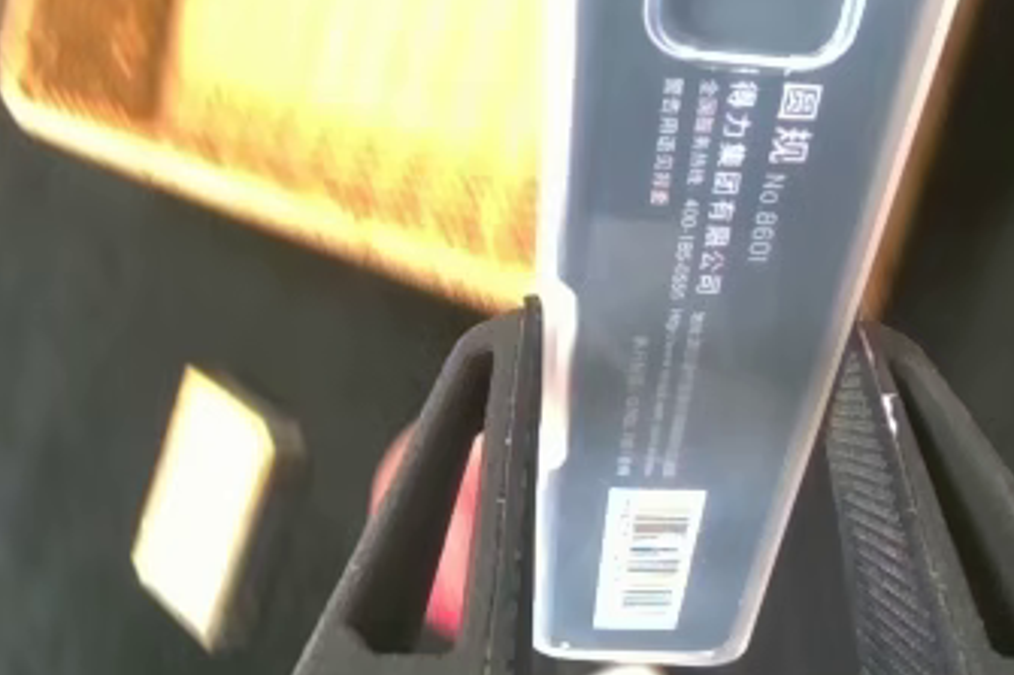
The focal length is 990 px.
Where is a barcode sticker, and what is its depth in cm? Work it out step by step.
Position in the image: (652, 528)
Endpoints: (604, 554), (688, 564)
Apparent span = sqrt((688 - 604)^2 + (564 - 554)^2) = 85 px
Actual span ≈ 1.2 cm
Distance from the camera = focal length * actual span / apparent span = 990 * 1.2 / 85 = 14.0 cm
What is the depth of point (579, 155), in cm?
9.7
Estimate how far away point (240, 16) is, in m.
0.422
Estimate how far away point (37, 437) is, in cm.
51.9
